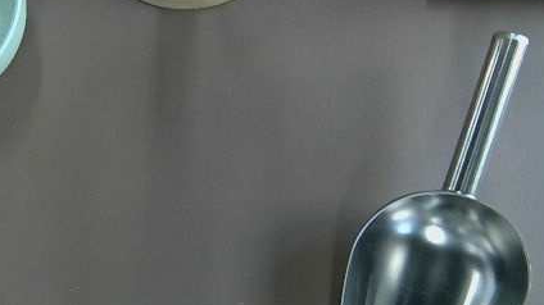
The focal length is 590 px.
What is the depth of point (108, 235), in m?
0.38
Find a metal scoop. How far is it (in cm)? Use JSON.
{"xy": [436, 285], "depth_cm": 34.3}
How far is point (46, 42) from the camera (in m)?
0.40
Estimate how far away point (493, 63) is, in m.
0.33
